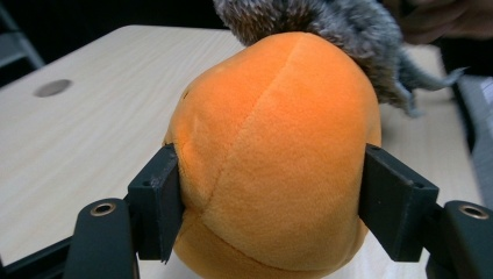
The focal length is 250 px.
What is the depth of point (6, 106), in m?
0.348
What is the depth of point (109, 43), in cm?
48.8
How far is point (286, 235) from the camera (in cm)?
7.4
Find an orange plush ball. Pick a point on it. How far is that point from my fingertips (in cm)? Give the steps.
Where the fingertips would meet: at (267, 156), depth ≈ 11.4 cm
Orange plush ball: at (273, 151), depth ≈ 7.2 cm
Forward = object depth - fingertip depth = 7.2 - 11.4 = -4.2 cm
Right of the fingertips ≈ -0.2 cm
Down from the fingertips ≈ -0.4 cm
Distance = sqrt(forward^2 + right^2 + down^2) = sqrt((-4.2)^2 + (-0.2)^2 + (-0.4)^2) = 4.2 cm
